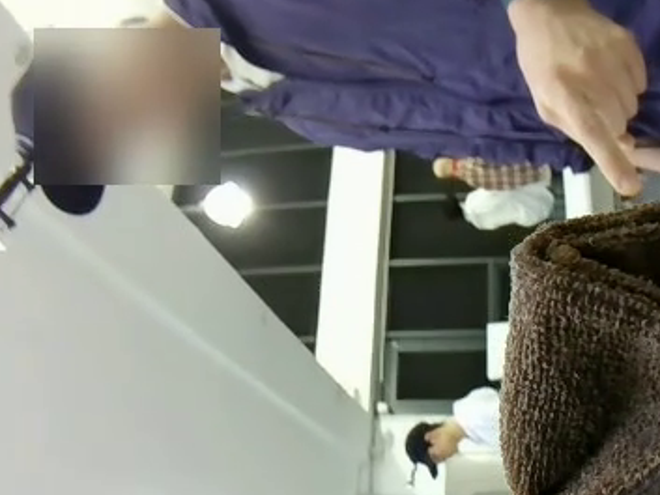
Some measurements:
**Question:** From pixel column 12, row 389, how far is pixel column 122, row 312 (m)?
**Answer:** 0.68 metres.

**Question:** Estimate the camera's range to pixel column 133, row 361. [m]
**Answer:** 2.65 metres.

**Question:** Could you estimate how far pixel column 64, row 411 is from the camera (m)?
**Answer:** 2.21 metres.

